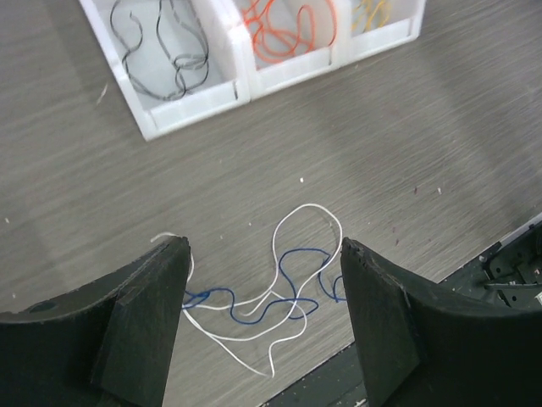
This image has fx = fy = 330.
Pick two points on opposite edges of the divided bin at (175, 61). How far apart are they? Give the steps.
Actual size: about 11.7 cm
Edge pixels: (113, 74), (223, 24)
Size in the image = sqrt((223 - 113)^2 + (74 - 24)^2) = 121 px
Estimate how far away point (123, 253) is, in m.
0.340
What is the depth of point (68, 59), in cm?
35.9
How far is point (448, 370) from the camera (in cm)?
6.3
